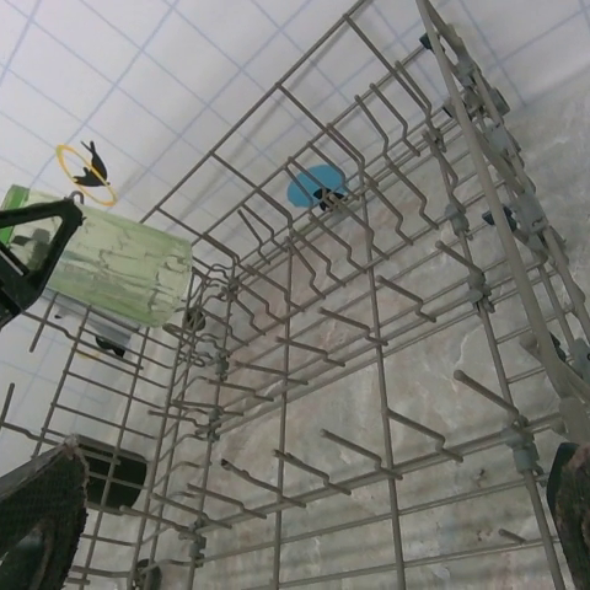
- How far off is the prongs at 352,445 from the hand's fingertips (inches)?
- 12.0 inches
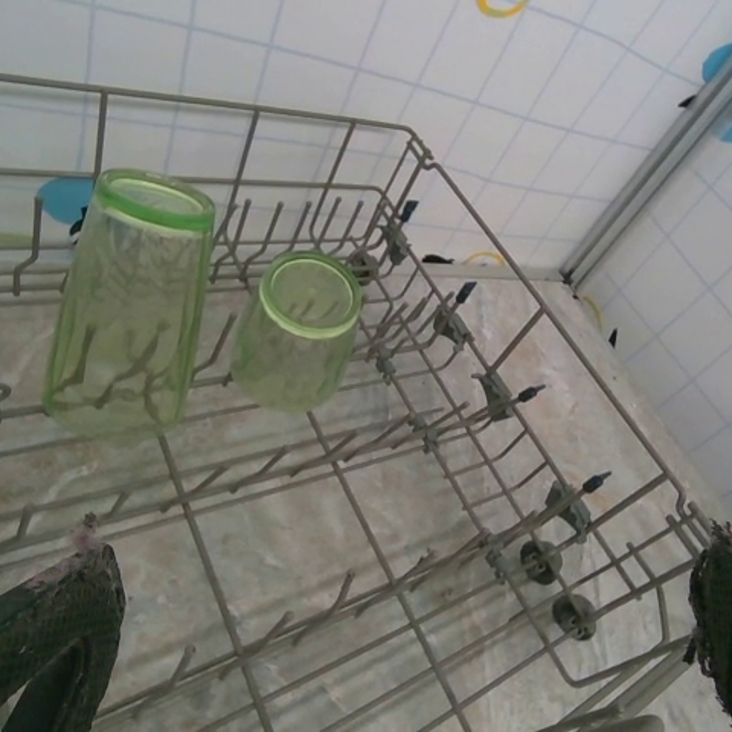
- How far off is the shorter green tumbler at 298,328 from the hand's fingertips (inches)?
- 10.8 inches
